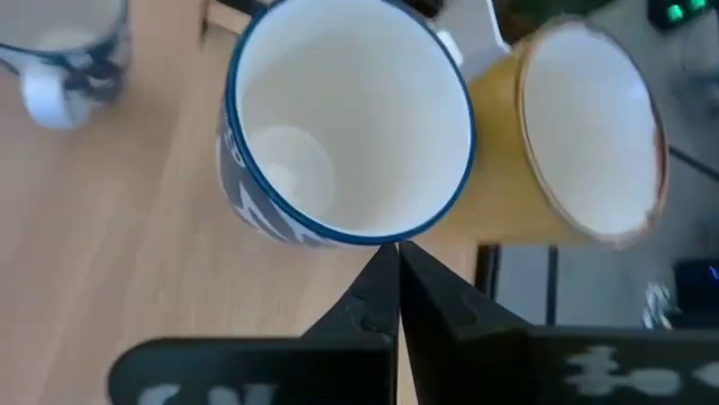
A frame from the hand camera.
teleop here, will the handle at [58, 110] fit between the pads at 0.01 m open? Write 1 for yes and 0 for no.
0

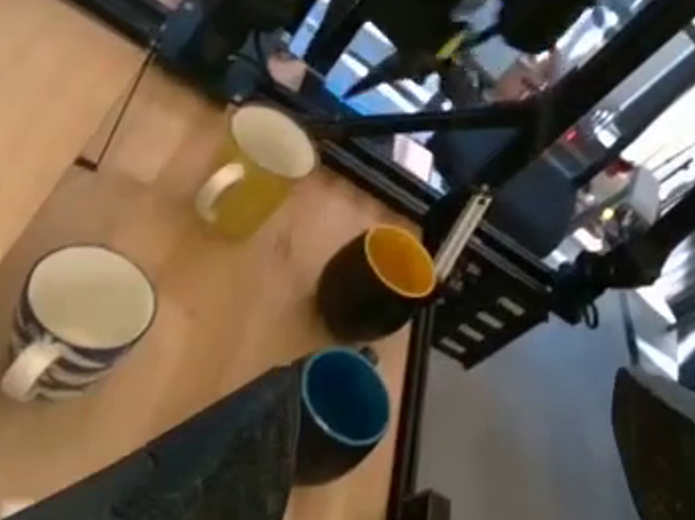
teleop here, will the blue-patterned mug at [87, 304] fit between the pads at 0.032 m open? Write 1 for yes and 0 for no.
0

